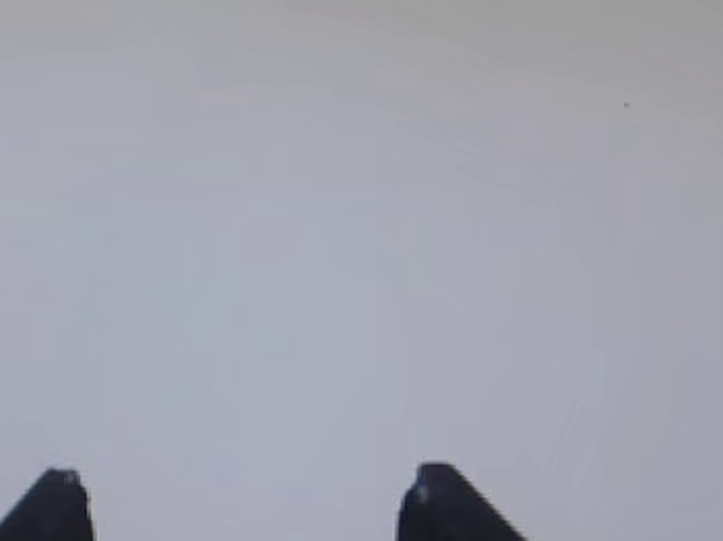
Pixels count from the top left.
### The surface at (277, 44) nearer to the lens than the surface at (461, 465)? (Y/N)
N

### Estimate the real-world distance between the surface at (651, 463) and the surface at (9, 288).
24.3 cm

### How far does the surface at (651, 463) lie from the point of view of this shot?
35.2 cm

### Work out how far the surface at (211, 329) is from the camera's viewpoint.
37.8 cm

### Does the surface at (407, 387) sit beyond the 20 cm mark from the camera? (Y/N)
Y

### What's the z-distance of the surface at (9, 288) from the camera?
38.6 cm

